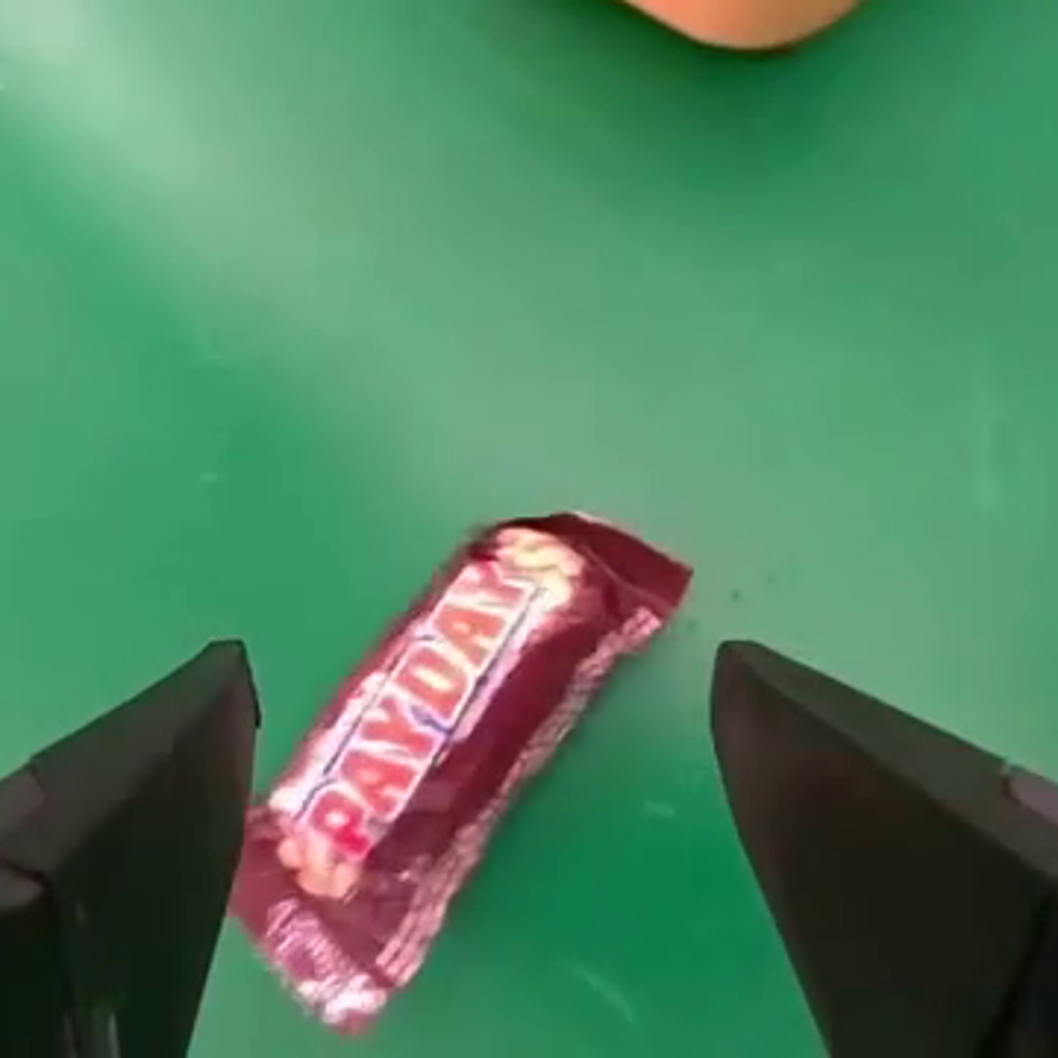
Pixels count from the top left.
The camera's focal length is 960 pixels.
Do you know how wide the red-wrapped candy bar located at x=456, y=706 is?
The red-wrapped candy bar located at x=456, y=706 is approximately 1.3 inches in width.

Looking at this picture, how long is the red-wrapped candy bar located at x=456, y=706?
Along its longest axis, the red-wrapped candy bar located at x=456, y=706 measures 3.6 inches.

Estimate depth: the red-wrapped candy bar located at x=456, y=706.
The red-wrapped candy bar located at x=456, y=706 appears at a camera distance of 6.0 inches.

